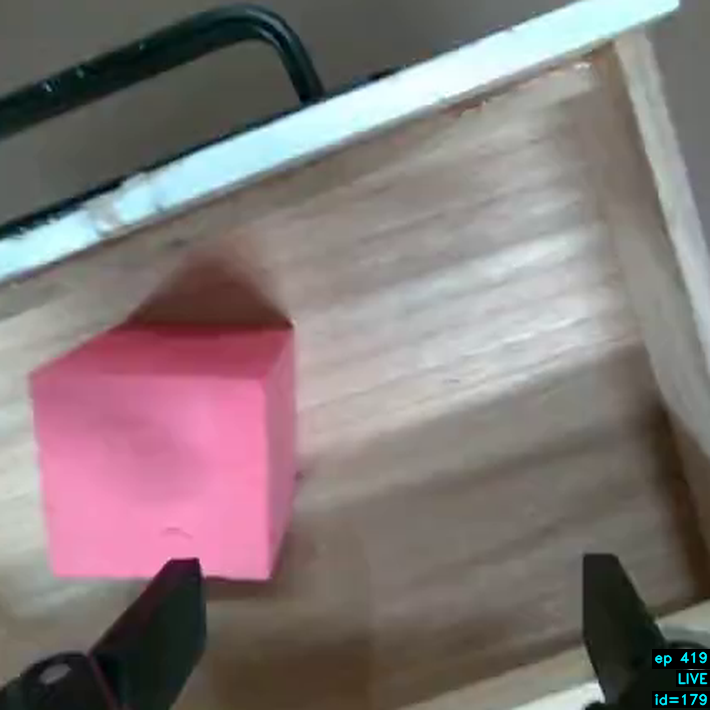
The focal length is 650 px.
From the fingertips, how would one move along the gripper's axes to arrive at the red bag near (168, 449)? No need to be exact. 6 cm to the left, 2 cm up, 1 cm forward
